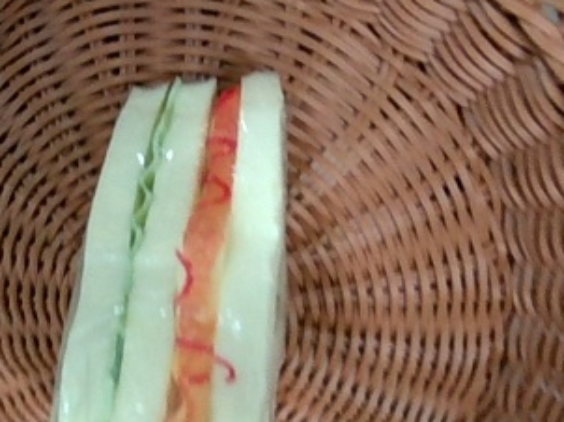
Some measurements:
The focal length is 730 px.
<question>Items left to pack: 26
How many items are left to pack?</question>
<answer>26 items</answer>
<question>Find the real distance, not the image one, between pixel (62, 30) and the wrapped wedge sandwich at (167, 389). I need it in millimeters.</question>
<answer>Around 125 millimeters, point to point.</answer>
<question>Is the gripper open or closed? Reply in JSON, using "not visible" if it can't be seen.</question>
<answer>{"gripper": "not visible"}</answer>
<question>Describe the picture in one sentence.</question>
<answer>A sandwich in clear wrapping, with green and orange-red fillings between pale layers, lies in a brown woven basket.</answer>
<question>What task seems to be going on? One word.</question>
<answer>Grasping</answer>
